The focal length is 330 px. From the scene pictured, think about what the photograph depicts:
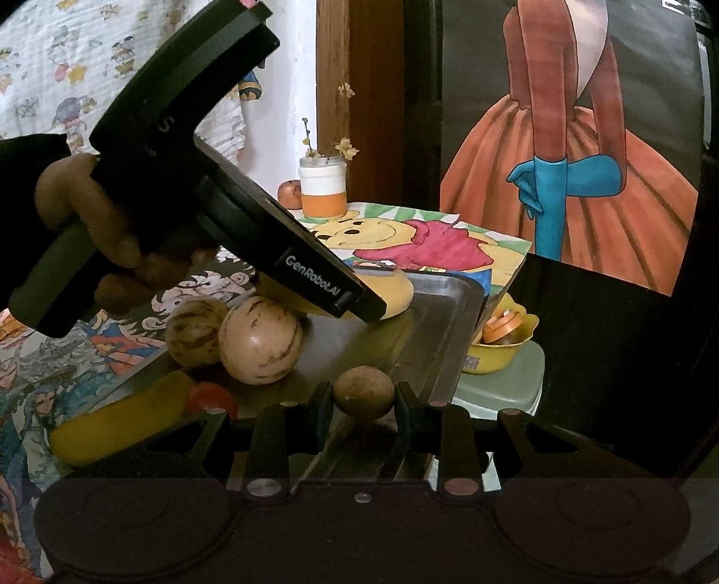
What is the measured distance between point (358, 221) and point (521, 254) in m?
0.264

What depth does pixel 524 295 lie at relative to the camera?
0.724 metres

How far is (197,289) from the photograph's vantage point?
1.084ft

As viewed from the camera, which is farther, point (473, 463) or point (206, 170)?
point (206, 170)

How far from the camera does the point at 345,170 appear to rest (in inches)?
21.11

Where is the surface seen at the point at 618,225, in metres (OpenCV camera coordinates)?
(0.524, -0.174, 0.527)

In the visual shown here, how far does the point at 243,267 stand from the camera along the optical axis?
1.245ft

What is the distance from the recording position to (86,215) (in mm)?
99

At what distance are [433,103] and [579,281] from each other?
20.27 inches

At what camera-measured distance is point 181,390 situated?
0.553ft

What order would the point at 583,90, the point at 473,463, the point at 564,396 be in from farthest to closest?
the point at 564,396 → the point at 583,90 → the point at 473,463

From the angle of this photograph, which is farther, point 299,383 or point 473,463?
point 299,383

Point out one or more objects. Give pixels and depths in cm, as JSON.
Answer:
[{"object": "yellow bowl", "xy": [503, 354], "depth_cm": 55.4}, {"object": "small round brown fruit", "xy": [363, 392], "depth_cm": 13.4}, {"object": "red fruit", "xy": [210, 397], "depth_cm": 15.9}, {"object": "grey stool", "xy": [508, 386], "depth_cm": 57.1}]

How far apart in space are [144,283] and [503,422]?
15.7 cm

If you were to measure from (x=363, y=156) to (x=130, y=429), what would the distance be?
0.633 m

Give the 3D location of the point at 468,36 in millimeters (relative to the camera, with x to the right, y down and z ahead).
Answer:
(227, -592, 522)

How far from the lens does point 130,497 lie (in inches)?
1.71

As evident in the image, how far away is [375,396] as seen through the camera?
0.439 feet
